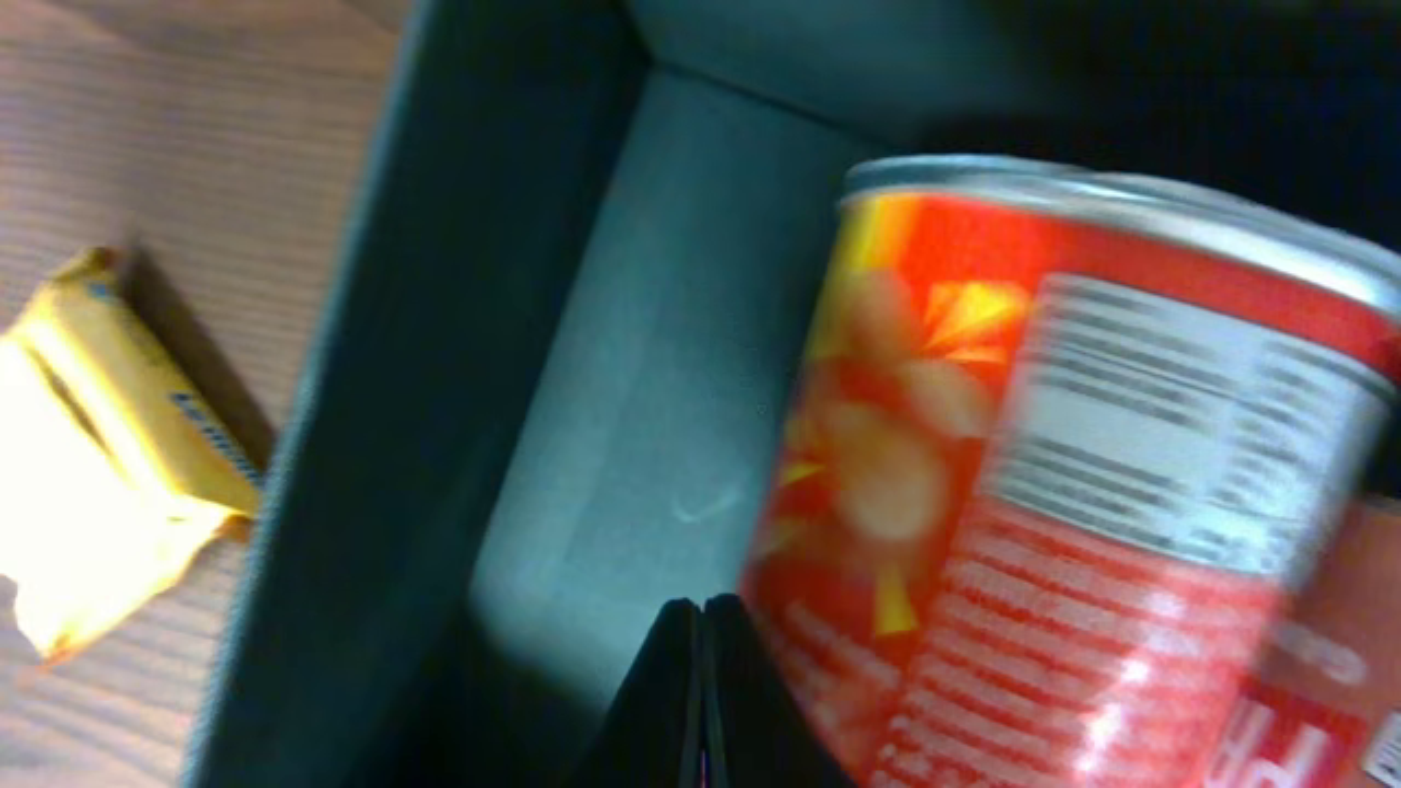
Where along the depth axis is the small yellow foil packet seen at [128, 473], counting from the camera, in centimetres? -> 14.5 cm.
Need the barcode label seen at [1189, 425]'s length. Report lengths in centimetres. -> 3.9 cm.
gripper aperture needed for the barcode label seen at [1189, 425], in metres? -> 0.024 m.
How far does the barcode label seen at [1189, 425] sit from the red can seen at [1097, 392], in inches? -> 0.4 in.
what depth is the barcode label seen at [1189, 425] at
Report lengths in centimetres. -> 7.1 cm.
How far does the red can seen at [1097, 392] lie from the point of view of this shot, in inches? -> 2.9 in.
